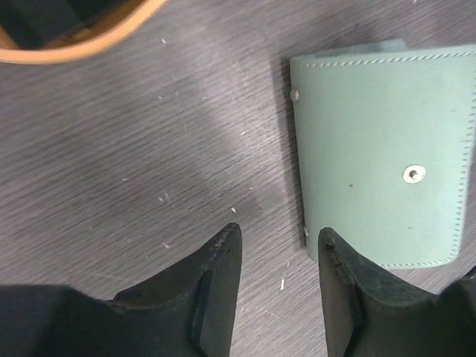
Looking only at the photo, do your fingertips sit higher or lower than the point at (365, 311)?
In the photo, the fingertips appear higher than the point at (365, 311).

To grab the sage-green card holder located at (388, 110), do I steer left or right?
Right!

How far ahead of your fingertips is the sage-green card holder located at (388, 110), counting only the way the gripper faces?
0.035 m in the pointing direction.

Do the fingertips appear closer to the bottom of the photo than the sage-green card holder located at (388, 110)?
Yes.

